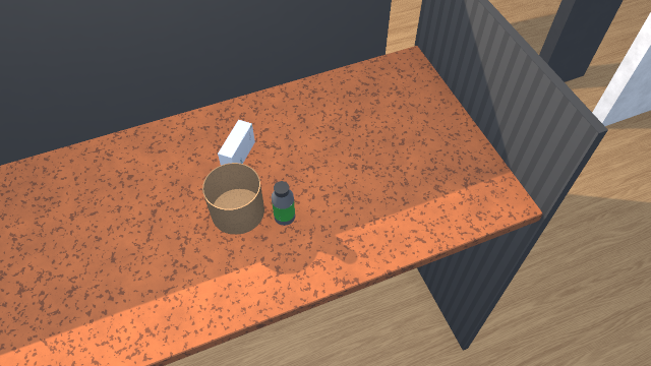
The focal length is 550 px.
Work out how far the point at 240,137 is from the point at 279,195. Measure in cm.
19.9 cm
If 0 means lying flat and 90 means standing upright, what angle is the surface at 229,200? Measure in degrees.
0°
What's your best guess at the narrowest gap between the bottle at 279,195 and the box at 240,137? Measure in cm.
13.0 cm
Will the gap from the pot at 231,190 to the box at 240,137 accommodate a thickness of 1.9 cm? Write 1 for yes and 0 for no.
1
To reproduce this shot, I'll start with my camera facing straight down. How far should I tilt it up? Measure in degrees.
35°
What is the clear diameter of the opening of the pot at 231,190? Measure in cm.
10.9 cm
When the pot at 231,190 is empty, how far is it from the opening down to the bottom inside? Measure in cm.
8.9 cm
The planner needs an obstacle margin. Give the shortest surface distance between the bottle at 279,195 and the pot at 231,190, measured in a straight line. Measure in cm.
2.1 cm
